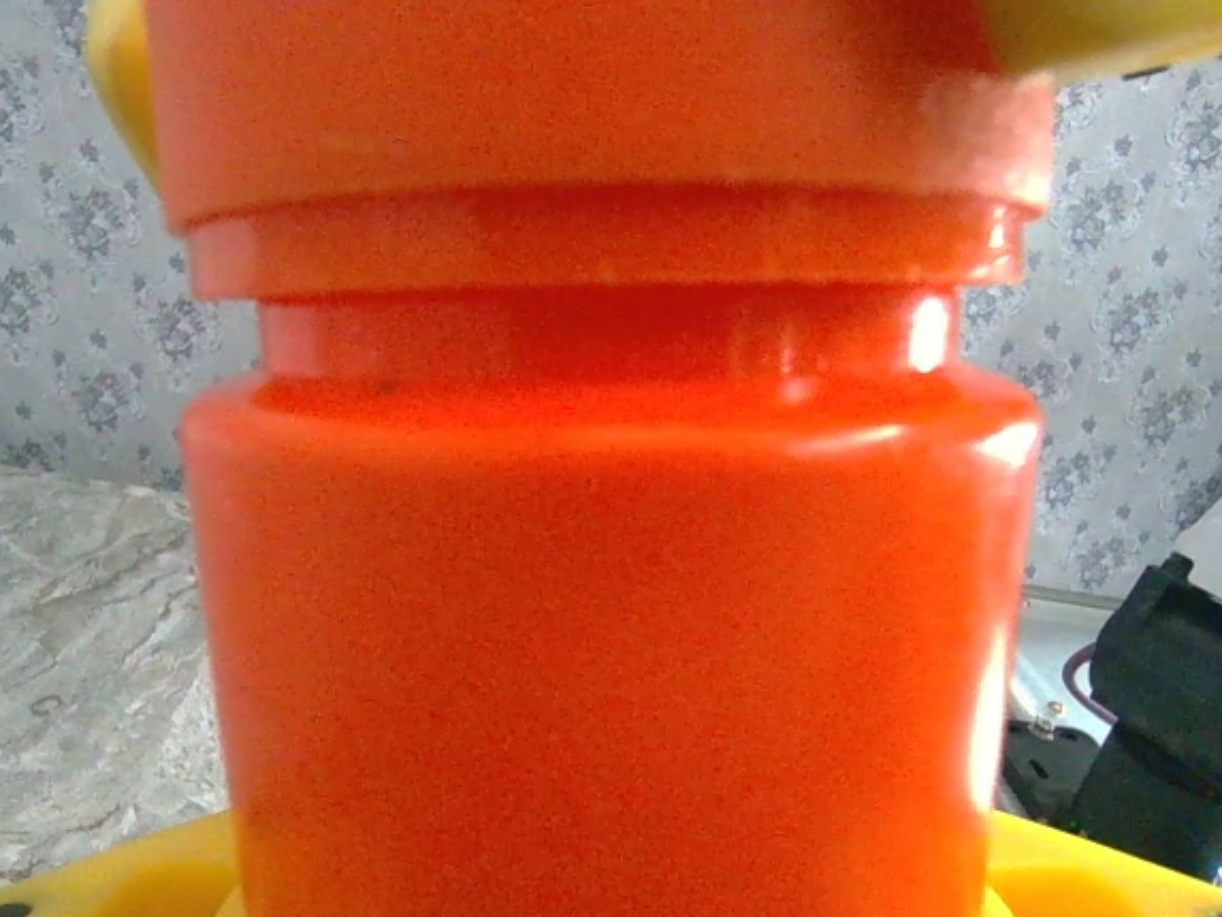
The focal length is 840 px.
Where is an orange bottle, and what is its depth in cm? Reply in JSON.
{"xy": [608, 491], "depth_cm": 4.5}
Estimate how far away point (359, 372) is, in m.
0.050
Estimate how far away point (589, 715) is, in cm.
4.8
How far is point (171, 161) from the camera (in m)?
0.050
